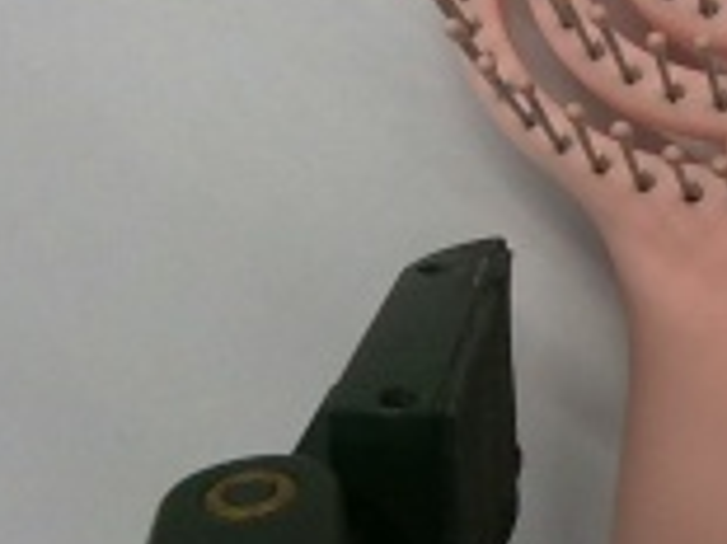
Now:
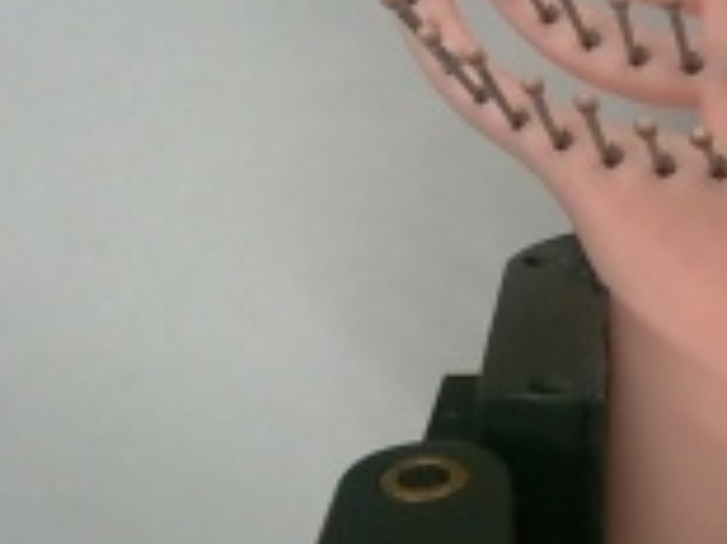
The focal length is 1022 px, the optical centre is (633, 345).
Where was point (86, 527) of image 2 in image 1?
out of view
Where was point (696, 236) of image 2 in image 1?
moved
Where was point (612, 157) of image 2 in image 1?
moved
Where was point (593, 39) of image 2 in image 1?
moved
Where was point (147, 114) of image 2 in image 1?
out of view
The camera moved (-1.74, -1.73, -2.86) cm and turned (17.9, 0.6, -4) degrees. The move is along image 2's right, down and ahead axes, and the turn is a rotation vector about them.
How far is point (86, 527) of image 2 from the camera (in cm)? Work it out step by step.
Match in image 1: out of view, so can't triangulate
Depth ≈ 16.3 cm
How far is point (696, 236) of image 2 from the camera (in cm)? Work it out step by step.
Match in image 1: it moved, so can't triangulate
Depth ≈ 9.2 cm
